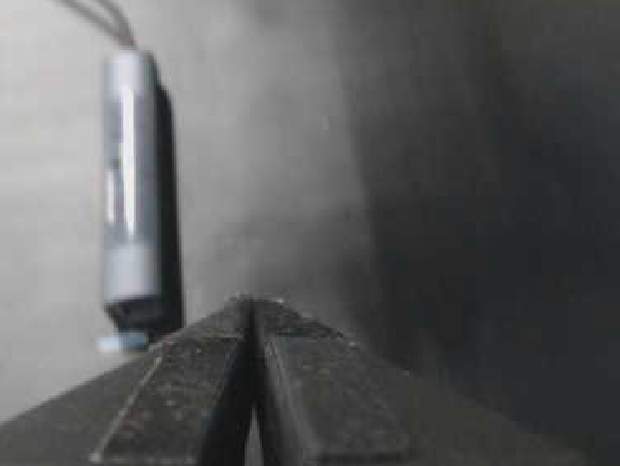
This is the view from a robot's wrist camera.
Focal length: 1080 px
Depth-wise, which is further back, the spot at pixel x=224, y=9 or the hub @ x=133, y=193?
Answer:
the spot at pixel x=224, y=9
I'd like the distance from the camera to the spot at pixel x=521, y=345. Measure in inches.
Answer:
14.5 in
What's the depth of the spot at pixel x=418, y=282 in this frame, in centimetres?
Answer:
38.5 cm
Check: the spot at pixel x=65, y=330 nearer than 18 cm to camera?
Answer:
no
